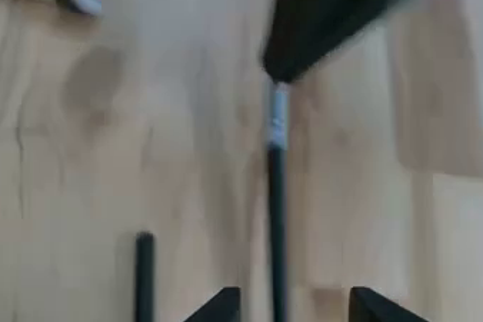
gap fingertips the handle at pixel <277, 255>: 3.9cm
